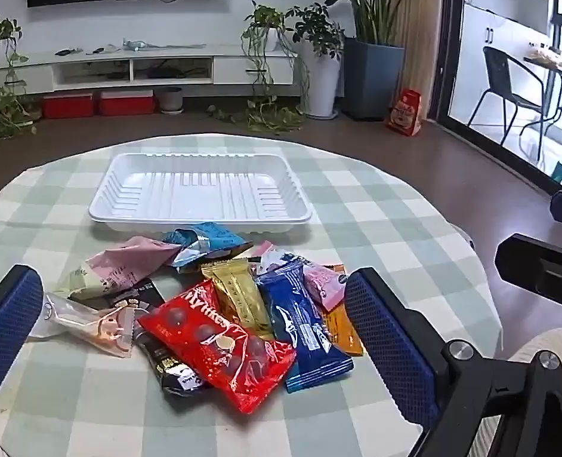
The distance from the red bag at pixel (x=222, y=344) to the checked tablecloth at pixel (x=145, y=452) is 10.4 cm.
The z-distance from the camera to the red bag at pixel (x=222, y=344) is 27.4 cm.
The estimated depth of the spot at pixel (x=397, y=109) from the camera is 233.9 cm.
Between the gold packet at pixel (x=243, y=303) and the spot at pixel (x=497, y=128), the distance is 306.3 cm.
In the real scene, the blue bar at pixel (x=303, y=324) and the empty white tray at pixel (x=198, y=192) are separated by 29.6 cm, point to point.
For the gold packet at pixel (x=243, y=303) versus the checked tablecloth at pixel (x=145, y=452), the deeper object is the gold packet.
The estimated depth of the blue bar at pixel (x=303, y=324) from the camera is 31.5 cm.
